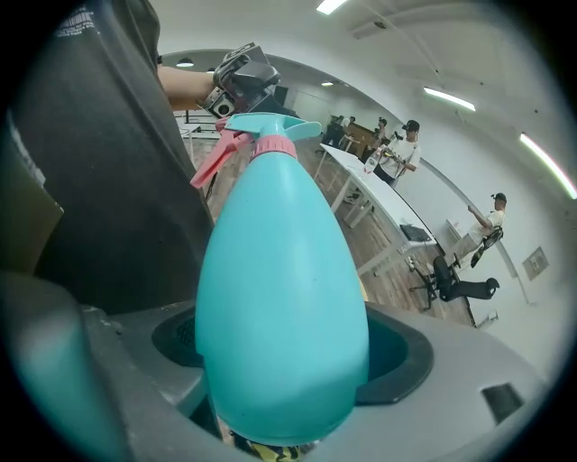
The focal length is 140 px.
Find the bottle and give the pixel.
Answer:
(279, 299)

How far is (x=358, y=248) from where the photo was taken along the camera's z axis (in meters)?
1.826

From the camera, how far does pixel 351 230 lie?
2045 millimetres

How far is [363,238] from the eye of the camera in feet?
6.579

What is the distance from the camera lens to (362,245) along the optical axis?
1.886 m

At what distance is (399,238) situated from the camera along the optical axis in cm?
81.2

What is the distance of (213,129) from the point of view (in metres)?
2.906
